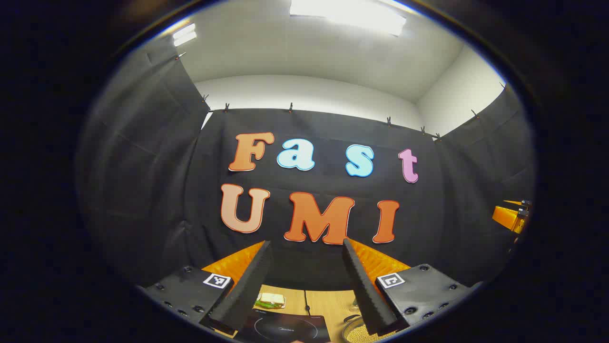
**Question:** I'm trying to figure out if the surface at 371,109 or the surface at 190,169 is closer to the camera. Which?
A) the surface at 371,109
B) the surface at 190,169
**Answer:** B

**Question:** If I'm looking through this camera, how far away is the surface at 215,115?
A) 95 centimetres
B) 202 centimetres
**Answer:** A

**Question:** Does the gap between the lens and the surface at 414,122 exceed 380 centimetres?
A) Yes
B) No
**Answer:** B

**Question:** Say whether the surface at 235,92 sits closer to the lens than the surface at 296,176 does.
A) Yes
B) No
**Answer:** B

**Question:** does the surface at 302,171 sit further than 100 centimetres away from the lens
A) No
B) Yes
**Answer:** A

